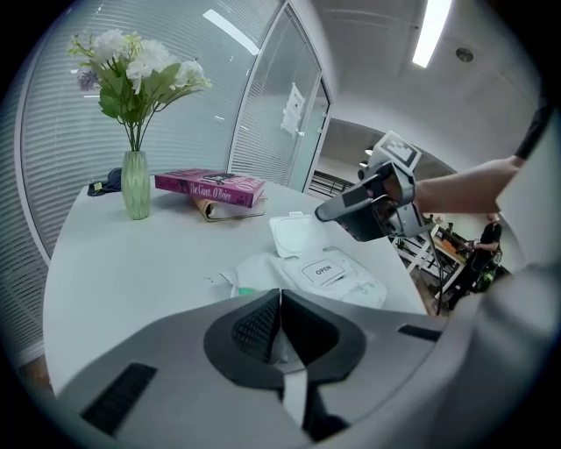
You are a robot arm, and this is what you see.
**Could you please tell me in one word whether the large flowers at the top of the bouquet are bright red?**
White

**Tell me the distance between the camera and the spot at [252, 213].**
around 326 mm

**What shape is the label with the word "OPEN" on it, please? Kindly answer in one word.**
Oval

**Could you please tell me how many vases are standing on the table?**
Just one vase

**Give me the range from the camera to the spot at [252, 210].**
around 323 mm

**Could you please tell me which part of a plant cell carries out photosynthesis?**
The chloroplast

